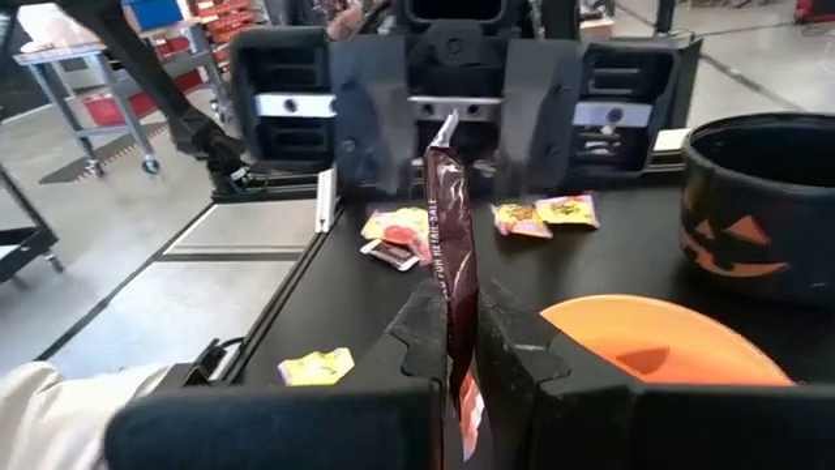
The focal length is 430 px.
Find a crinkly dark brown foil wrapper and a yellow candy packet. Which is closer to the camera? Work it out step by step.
Crinkly dark brown foil wrapper: at (448, 196), depth ≈ 10.1 cm
Yellow candy packet: at (566, 209), depth ≈ 57.0 cm
Comparison: 10.1 < 57.0
Closer to the camera: crinkly dark brown foil wrapper
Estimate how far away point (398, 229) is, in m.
0.57
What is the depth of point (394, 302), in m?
0.49
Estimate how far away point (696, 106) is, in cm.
273.5
